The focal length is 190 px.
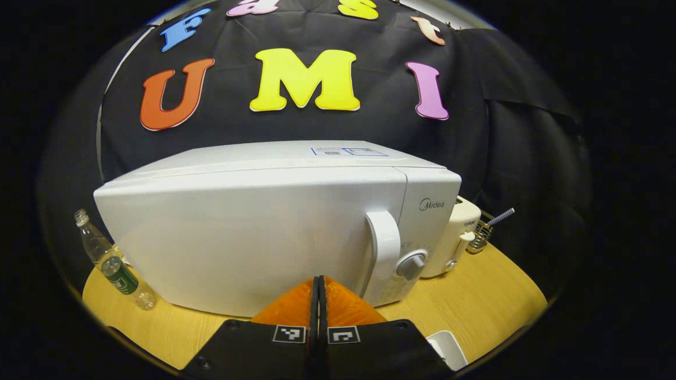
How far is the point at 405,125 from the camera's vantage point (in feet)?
1.920

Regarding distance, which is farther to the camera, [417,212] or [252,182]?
[417,212]

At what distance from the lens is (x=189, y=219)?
0.103 metres

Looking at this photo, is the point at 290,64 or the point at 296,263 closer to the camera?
the point at 296,263

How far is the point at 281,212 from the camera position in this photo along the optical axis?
120 millimetres

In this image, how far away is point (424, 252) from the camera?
175 millimetres

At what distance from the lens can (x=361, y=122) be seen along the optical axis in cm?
56.1

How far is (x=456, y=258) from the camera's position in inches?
10.60

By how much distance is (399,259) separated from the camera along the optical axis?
0.558ft

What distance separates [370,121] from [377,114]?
38 mm

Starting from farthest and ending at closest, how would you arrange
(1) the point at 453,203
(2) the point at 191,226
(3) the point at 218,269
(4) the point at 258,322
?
(1) the point at 453,203
(3) the point at 218,269
(2) the point at 191,226
(4) the point at 258,322

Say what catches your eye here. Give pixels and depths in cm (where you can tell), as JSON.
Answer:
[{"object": "round knob", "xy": [412, 265], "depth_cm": 17.1}, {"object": "white container", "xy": [446, 349]}, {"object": "plastic bottle", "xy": [117, 274]}, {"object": "white microwave", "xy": [256, 230], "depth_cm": 12.0}]

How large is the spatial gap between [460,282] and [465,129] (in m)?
0.671

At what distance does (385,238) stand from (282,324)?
3.64 inches

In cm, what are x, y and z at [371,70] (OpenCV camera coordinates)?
(12.8, -47.9, 51.8)

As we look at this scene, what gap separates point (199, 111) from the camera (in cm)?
39.8

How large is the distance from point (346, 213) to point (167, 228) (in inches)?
5.90

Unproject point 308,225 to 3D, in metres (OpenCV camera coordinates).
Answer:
(-0.021, 0.029, 0.128)
